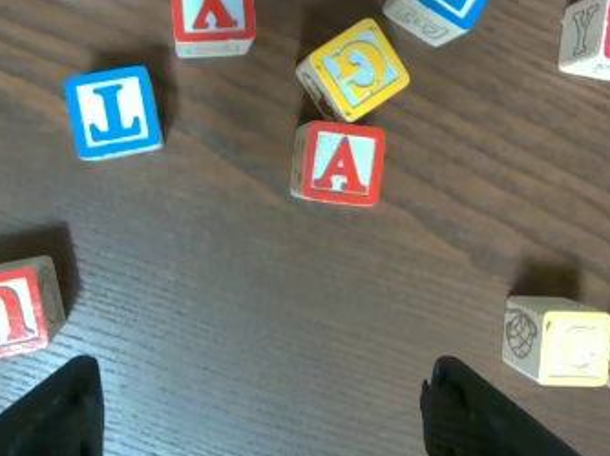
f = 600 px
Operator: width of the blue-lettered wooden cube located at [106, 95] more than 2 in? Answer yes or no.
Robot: no
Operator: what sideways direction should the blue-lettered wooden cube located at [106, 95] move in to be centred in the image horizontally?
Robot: right
